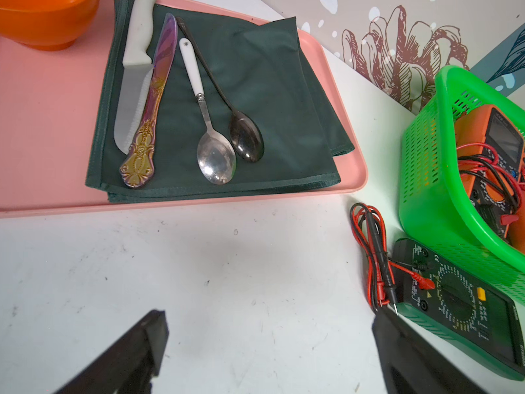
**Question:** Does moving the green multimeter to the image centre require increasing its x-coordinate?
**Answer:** no

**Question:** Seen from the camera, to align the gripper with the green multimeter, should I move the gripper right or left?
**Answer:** right

